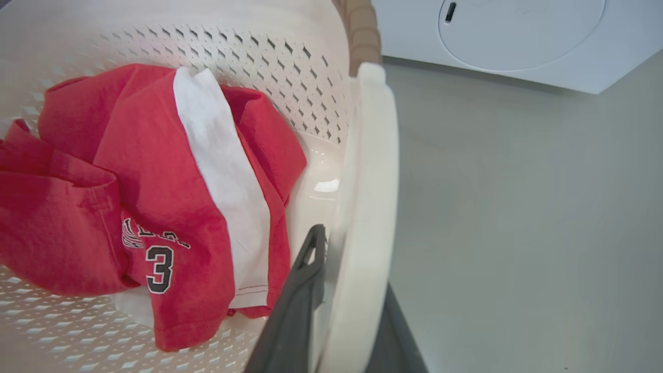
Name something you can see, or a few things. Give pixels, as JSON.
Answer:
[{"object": "handle", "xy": [364, 34]}]

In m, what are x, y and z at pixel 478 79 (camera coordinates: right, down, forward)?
(0.144, -0.104, 0.238)

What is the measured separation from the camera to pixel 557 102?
0.22m

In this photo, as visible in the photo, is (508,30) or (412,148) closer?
(508,30)

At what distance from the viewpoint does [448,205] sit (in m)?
0.23

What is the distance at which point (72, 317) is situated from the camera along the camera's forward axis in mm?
161

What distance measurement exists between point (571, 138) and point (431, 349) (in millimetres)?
227

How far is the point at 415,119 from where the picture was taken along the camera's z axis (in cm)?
24.2

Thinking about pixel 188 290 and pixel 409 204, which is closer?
pixel 188 290

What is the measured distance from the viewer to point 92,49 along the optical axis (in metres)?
0.18

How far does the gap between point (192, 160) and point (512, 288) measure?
0.881 ft

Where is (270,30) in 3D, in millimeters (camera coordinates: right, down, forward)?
(-35, -92, 146)

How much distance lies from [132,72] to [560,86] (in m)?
0.35

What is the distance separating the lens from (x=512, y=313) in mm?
205

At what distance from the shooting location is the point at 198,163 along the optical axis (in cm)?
15.9

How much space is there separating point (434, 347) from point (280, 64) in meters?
0.26

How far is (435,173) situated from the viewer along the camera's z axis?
0.23m
